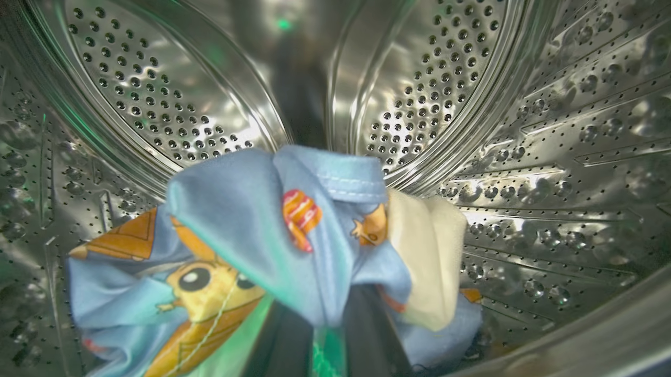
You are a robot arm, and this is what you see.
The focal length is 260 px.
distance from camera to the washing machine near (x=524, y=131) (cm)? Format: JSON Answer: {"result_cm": 26.9}
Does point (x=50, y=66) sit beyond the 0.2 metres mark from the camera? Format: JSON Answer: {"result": true}
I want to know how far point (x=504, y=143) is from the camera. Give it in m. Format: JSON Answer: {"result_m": 0.288}
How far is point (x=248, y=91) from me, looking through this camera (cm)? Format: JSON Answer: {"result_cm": 31.1}
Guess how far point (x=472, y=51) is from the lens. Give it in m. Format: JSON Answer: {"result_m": 0.293}
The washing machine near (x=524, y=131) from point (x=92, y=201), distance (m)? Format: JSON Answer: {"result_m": 0.459}
